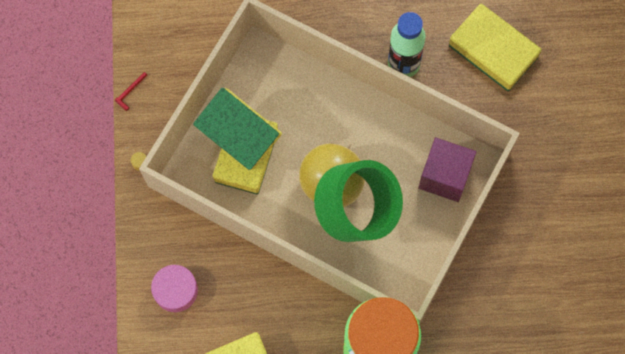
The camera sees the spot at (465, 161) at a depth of 1.46 metres.
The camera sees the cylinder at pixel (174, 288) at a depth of 1.45 metres.
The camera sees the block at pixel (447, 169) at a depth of 1.45 metres.
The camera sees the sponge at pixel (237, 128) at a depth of 1.45 metres.
